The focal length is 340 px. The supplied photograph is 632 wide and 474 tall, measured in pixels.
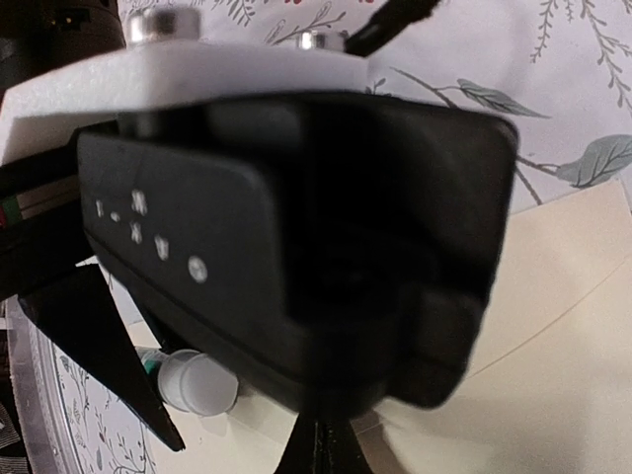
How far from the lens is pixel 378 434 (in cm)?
8.8

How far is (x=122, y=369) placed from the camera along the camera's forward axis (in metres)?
0.074

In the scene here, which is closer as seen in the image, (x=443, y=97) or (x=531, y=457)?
(x=531, y=457)

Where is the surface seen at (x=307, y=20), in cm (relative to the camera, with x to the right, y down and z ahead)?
(-0.4, -9.3, 12.5)

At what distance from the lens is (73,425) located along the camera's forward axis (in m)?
0.230

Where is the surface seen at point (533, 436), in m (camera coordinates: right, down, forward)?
(0.057, 0.053, 0.065)

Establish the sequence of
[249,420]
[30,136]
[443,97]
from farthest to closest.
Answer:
[249,420], [443,97], [30,136]

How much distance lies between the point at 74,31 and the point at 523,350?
0.149m

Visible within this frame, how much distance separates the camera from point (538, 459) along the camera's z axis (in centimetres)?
6.2

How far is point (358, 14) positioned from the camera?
0.111 meters

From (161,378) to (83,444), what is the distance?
0.868ft

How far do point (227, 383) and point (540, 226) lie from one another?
92mm

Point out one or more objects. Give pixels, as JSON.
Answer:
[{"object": "teal band", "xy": [150, 365]}]

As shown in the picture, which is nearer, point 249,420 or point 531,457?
point 531,457

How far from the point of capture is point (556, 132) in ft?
0.236

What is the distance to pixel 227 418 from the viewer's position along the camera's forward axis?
0.394 feet

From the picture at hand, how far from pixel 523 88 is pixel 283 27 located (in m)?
0.106

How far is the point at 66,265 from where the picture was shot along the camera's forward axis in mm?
60
